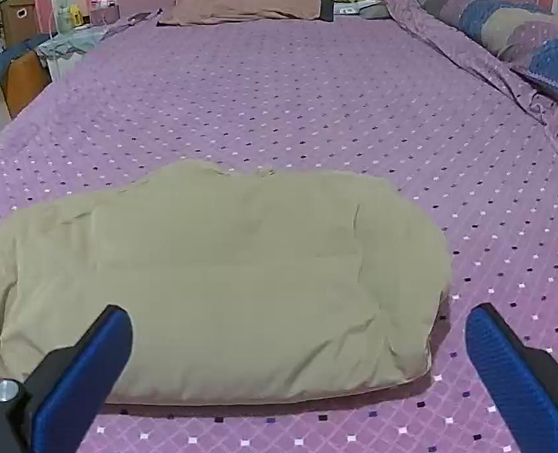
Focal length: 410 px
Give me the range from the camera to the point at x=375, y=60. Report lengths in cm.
112.1 cm
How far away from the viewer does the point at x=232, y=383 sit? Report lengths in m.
0.355 m
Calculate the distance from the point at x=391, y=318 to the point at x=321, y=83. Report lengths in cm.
76.3 cm
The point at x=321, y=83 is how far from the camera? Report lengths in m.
0.982 m
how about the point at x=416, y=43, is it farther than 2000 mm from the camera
No
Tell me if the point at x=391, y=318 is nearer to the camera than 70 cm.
Yes
